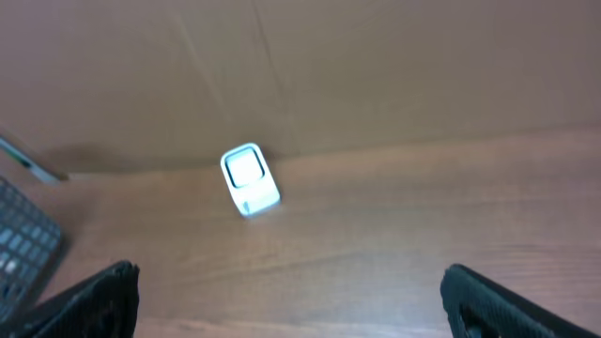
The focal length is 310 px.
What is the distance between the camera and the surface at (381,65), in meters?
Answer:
About 0.544 m.
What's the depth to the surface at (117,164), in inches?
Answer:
33.3 in, roughly.
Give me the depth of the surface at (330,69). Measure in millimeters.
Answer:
Looks like 560 mm.
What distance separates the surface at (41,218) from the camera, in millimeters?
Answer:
624 mm or so.
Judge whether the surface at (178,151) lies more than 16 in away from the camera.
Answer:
yes
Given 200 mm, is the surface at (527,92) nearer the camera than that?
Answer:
no
